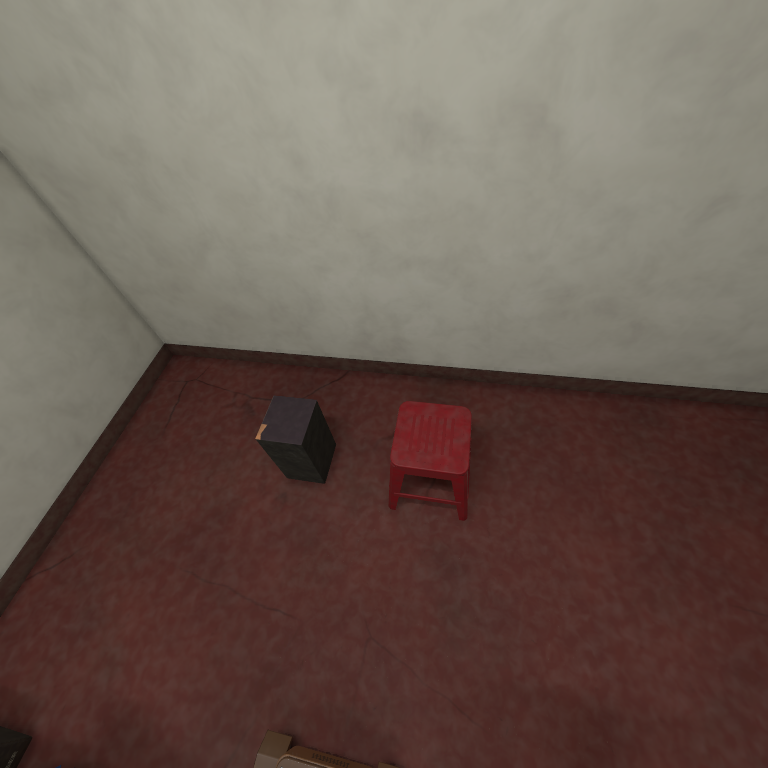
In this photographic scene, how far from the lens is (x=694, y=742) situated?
1.167 m

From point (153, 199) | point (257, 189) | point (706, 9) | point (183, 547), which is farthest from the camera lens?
point (183, 547)

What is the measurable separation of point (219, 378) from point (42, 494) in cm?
96.1

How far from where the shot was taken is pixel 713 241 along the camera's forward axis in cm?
122.8

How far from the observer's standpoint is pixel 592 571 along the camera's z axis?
1.467m

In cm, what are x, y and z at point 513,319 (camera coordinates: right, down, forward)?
(58.2, -29.0, 165.7)

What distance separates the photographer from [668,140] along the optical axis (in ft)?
3.382

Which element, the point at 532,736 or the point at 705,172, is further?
the point at 532,736

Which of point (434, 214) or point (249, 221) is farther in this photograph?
point (249, 221)

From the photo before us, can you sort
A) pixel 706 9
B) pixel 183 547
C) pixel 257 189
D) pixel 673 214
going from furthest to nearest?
pixel 183 547
pixel 257 189
pixel 673 214
pixel 706 9

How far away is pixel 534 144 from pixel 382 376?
4.330 ft

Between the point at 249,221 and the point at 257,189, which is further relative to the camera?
the point at 249,221

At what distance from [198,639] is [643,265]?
2214 millimetres

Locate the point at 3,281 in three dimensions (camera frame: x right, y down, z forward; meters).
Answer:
(-1.533, -0.413, 1.487)

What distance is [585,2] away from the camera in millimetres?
851

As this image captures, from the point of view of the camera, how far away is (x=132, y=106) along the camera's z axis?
121.6 centimetres

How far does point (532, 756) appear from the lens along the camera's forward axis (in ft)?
3.881

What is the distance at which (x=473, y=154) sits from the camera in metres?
1.148

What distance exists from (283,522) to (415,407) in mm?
829

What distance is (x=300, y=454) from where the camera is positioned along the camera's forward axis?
153.2cm

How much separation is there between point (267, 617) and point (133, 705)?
530 mm

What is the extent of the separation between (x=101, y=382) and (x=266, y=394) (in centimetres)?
83.2

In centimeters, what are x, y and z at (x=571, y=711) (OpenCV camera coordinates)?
(62.8, 109.7, 123.6)
